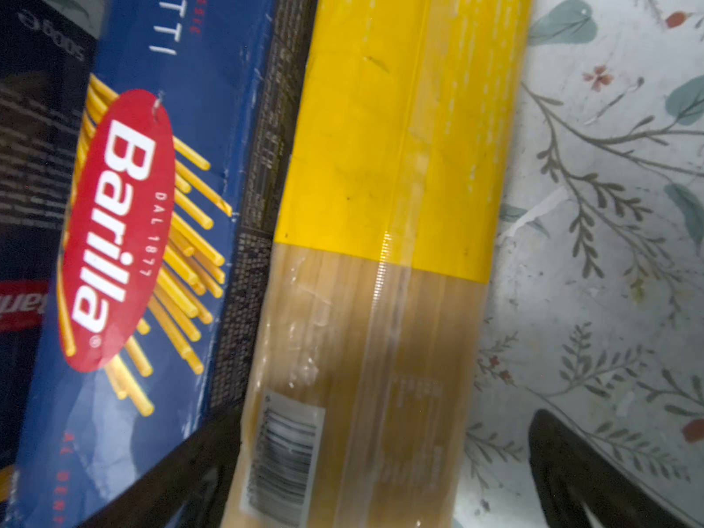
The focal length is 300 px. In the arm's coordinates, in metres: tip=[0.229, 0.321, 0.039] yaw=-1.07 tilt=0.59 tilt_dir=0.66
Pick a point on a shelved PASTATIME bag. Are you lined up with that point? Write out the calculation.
Shelved PASTATIME bag: pixel (359, 393)
Going straight down, the gripper lands at: (381, 423)
Gap right in the picture ≈ -0.006 m
Gap up in the picture ≈ 0.009 m
Picture right, in the arm's axes = (cos(yaw), sin(yaw)) = (cos(-1.07), sin(-1.07)) = (0.480, -0.877)
Picture up, in the arm's axes = (-sin(yaw), cos(yaw)) = (0.877, 0.480)
Move = gap right × picture right + gap up × picture up = -0.006 × (0.480, -0.877) + 0.009 × (0.877, 0.480) = (0.005, 0.010) m
New position = tip + move = (0.229, 0.321) + (0.005, 0.010) = (0.234, 0.331) m
Length of the move = √(0.005² + 0.010²) = 0.011 m
Lined up (within 0.02 m)? 0.011 < 0.02, so yes
